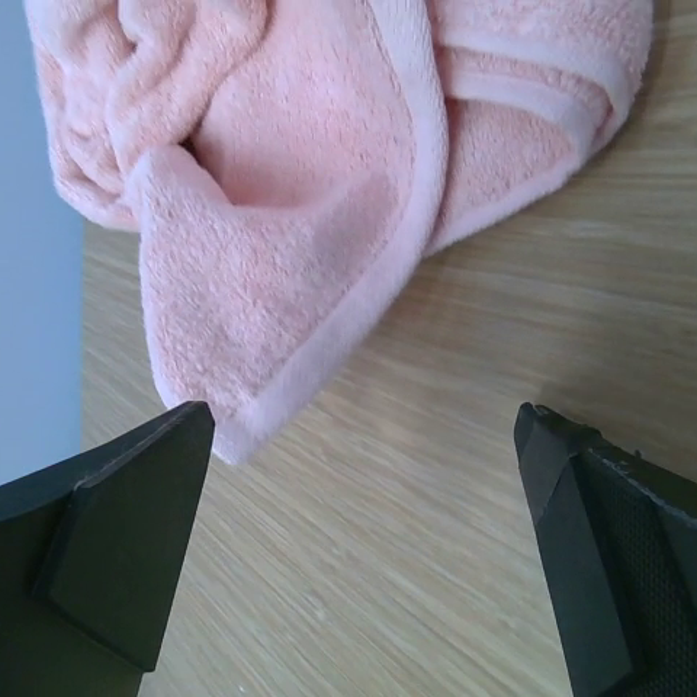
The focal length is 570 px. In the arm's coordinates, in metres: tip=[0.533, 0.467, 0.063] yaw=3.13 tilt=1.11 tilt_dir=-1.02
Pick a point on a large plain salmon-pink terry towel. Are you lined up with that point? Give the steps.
Large plain salmon-pink terry towel: at (291, 148)
Where the gripper would land if lowered straight down: (449, 406)
Offset right in the image ≈ -0.049 m
Offset up in the image ≈ 0.084 m
Image right, in the arm's axes = (cos(yaw), sin(yaw)) = (cos(3.13), sin(3.13)) = (-1.000, 0.012)
Image up, in the arm's axes = (-sin(yaw), cos(yaw)) = (-0.012, -1.000)
Move = offset right × image right + offset up × image up = -0.049 × (-1.000, 0.012) + 0.084 × (-0.012, -1.000) = (0.048, -0.085) m
Target = tip + move = (0.533, 0.467) + (0.048, -0.085) = (0.581, 0.382) m
Distance to move = √(0.048² + (-0.085)²) = 0.098 m
Lined up (within 0.02 m)? 0.098 ≥ 0.02, so no
